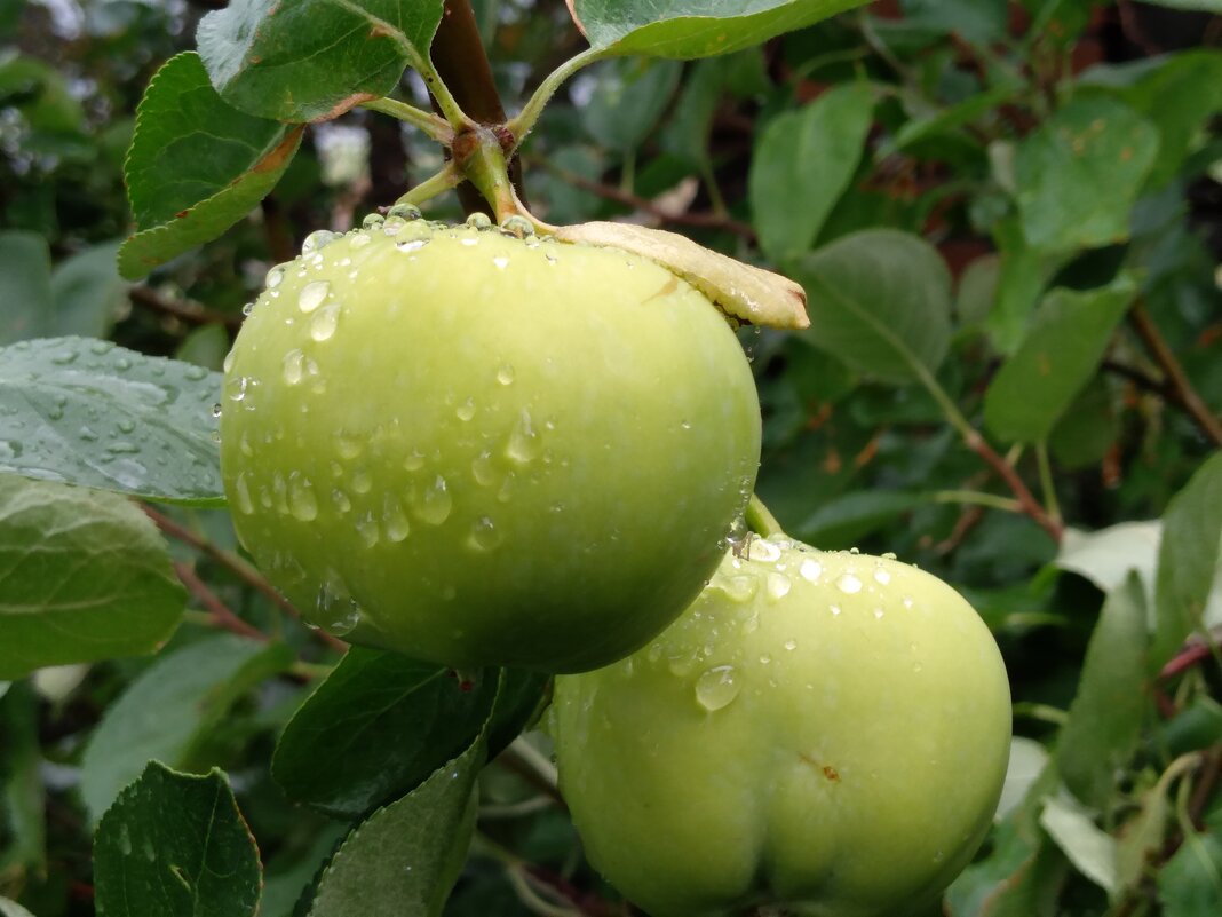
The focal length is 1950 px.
Prompt: Check whether the distance from the camera to the large green apple seen at x=487, y=444 exceeds 0.16 metres. Return a boolean.
Response: true

Prompt: Point x=387, y=688 closer than 0.2 metres to the lens? Return a boolean.
Response: false

Prompt: What's the depth to point x=397, y=733 (metres)?
Response: 0.319

Prompt: So how far away from us is point x=323, y=499 in this picture (metres)?
Response: 0.266

Prompt: Find the depth of point x=863, y=777. Report lengths in metres.
Response: 0.297

Prompt: Measure how far point x=863, y=777 and the large green apple seen at x=487, y=444 are from each other. Report lengths in metres.
Response: 0.083

